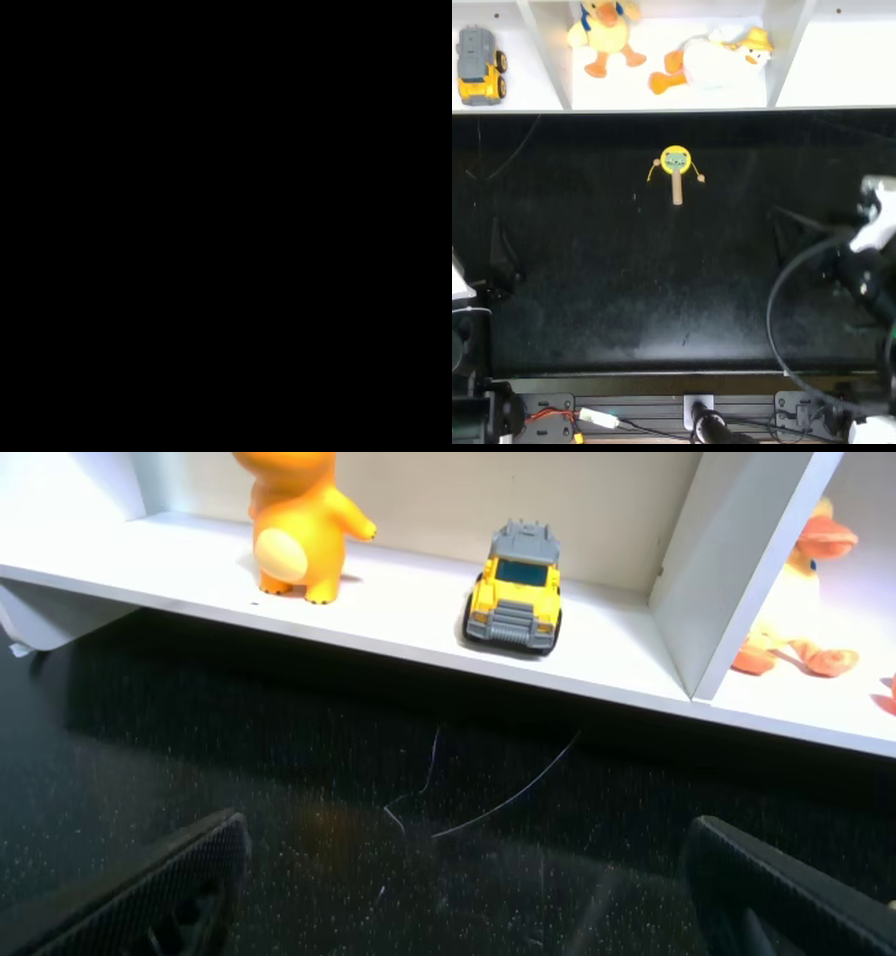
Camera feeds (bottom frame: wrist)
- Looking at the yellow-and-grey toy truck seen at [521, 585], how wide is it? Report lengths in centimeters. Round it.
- Roughly 5 cm.
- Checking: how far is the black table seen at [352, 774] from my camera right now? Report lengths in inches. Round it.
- Roughly 13 in.
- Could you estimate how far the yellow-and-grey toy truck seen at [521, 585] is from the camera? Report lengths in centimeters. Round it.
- Around 29 cm.
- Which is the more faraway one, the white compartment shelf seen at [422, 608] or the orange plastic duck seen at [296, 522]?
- The white compartment shelf is deeper.
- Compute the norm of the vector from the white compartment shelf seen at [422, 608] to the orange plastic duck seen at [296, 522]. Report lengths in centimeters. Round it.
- Roughly 11 cm.
